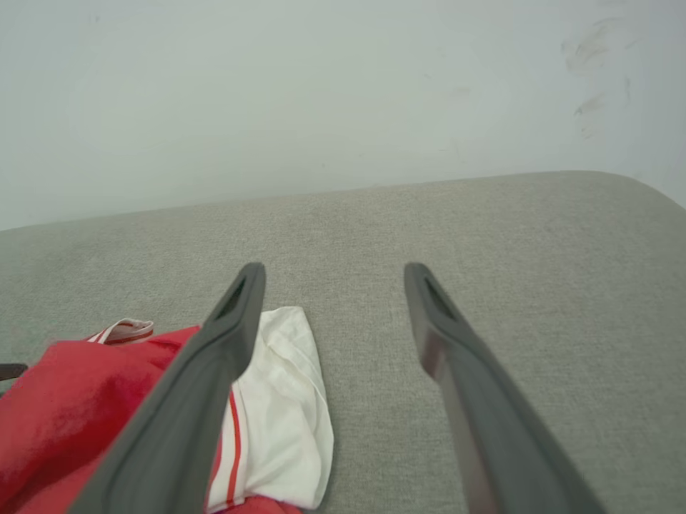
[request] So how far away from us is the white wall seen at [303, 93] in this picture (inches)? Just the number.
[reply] 21.9
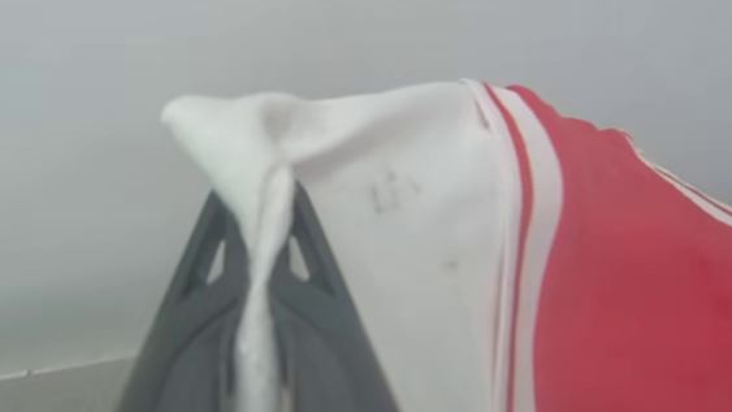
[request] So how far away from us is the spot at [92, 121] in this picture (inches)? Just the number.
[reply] 17.0
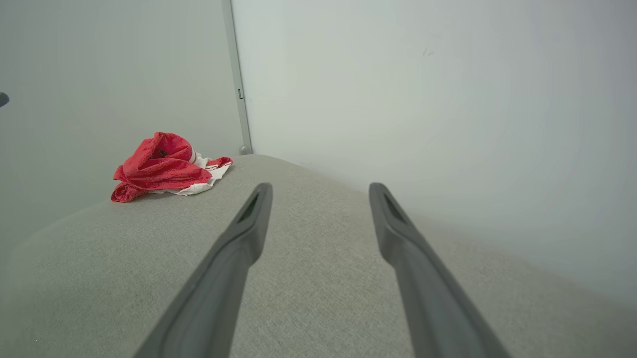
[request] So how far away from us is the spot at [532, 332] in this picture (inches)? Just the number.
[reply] 9.0
